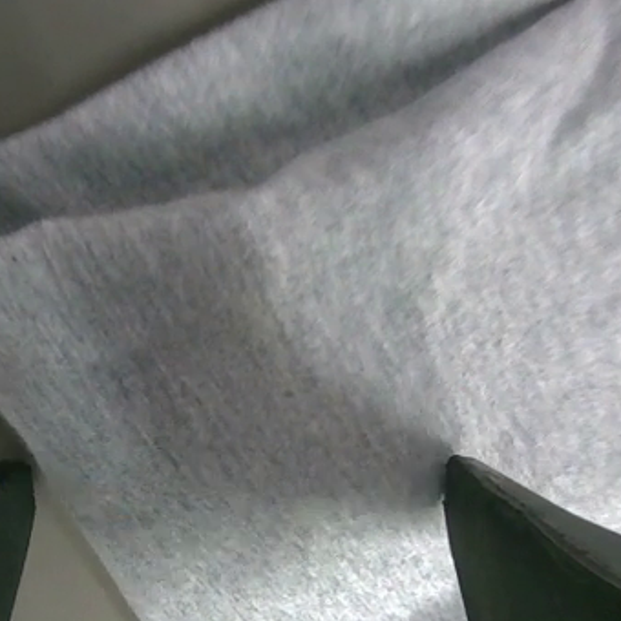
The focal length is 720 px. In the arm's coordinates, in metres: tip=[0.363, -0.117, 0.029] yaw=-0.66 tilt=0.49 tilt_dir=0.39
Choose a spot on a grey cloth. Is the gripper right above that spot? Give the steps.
Grey cloth: pixel (466, 199)
Spot straight below the gripper: (234, 476)
Gap right in the image ≈ 0.040 m
Gap up in the image ≈ 0.056 m
Image right, in the arm's axes = (cos(yaw), sin(yaw)) = (cos(-0.66), sin(-0.66)) = (0.790, -0.613)
Image up, in the arm's axes = (-sin(yaw), cos(yaw)) = (0.613, 0.790)
Move = gap right × image right + gap up × image up = 0.040 × (0.790, -0.613) + 0.056 × (0.613, 0.790) = (0.066, 0.020) m
New position = tip + move = (0.363, -0.117) + (0.066, 0.020) = (0.429, -0.097) m
Distance to move = √(0.066² + 0.020²) = 0.069 m
Lined up (within 0.02 m)? 0.069 ≥ 0.02, so no
